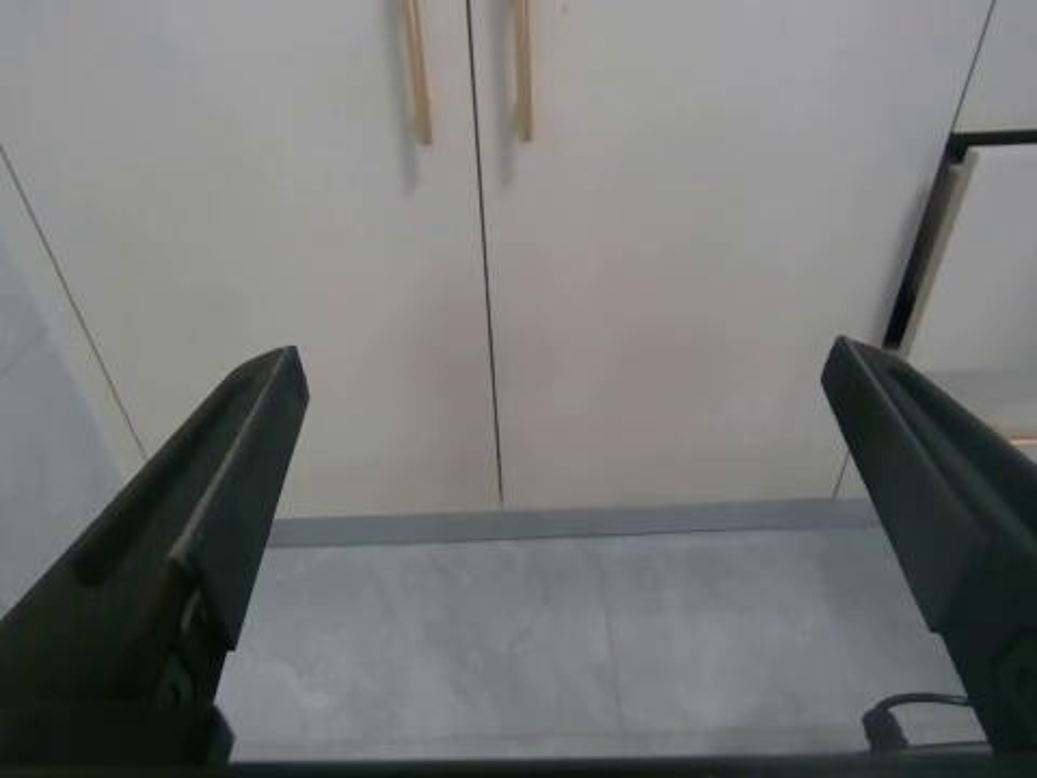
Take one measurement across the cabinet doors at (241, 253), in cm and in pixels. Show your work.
Real size ≈ 37.1 cm
Edge pixels: (58, 262), (481, 242)
Size in the image = sqrt((481 - 58)^2 + (262 - 242)^2) = 423 px
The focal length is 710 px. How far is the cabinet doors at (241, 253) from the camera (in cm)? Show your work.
Depth = focal length * real size / size in the image = 710 * 37.1 / 423 = 62.3 cm
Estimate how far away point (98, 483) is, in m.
0.726
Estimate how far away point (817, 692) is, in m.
0.783
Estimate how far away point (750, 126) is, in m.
0.571
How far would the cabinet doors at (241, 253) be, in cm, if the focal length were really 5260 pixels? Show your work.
Depth = focal length * real size / size in the image = 5260 * 37.1 / 423 = 461.3 cm
